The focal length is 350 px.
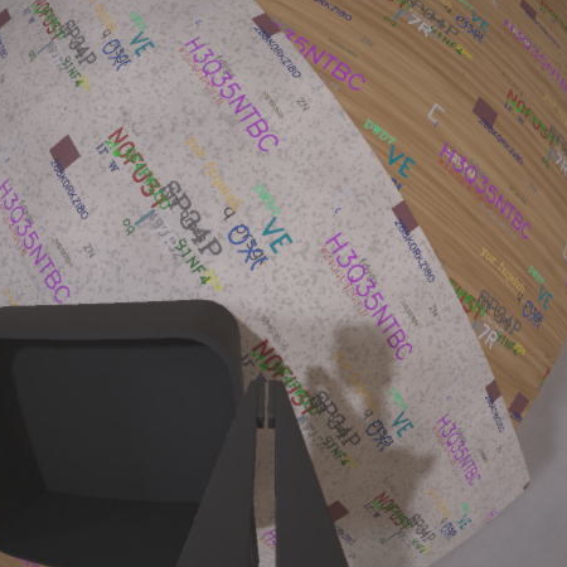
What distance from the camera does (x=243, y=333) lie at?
0.206m

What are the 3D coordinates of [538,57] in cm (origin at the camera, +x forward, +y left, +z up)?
(21.6, -23.9, 20.9)

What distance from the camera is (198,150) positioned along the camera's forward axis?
19.2 centimetres

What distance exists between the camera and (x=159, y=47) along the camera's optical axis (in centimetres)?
18.0

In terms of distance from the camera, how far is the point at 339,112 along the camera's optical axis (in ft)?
0.654

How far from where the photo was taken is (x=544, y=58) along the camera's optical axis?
21.7cm

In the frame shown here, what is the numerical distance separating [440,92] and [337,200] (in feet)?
0.388

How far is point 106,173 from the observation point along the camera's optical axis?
186 millimetres

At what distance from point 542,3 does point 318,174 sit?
1.138 feet

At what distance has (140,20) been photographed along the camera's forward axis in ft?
0.577

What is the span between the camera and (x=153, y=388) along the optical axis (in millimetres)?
199

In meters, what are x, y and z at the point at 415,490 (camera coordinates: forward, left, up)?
(0.236, -0.106, -0.168)

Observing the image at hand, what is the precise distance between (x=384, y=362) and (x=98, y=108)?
0.247 m

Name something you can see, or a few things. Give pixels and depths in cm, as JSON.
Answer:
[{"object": "bin", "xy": [86, 427], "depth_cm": 19.6}]

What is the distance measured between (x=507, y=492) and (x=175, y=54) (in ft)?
1.516
